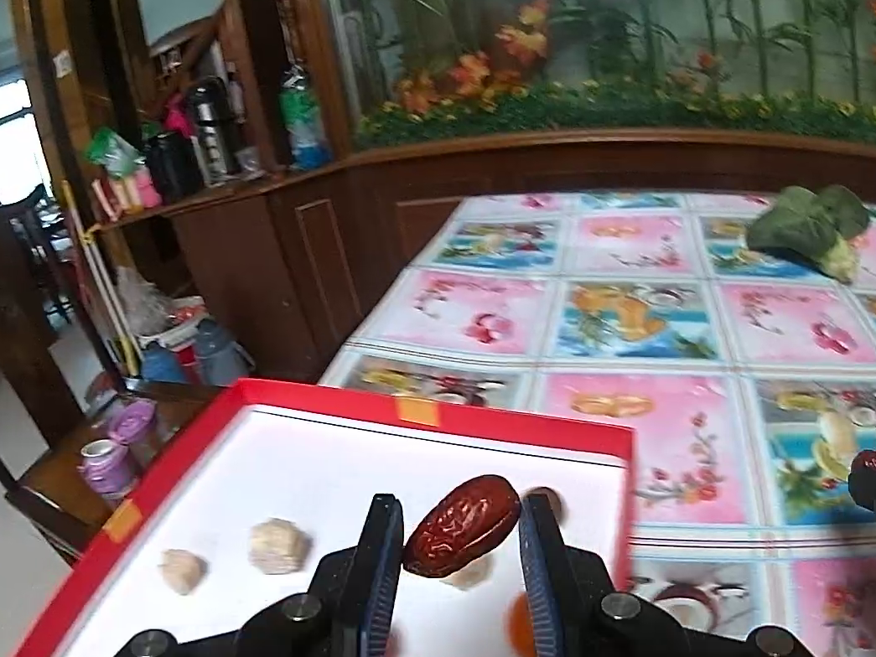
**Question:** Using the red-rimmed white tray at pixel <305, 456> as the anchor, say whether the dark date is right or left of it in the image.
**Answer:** Right.

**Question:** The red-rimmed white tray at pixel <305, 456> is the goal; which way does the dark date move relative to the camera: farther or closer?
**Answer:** Farther.

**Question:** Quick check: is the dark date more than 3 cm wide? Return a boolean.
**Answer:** False

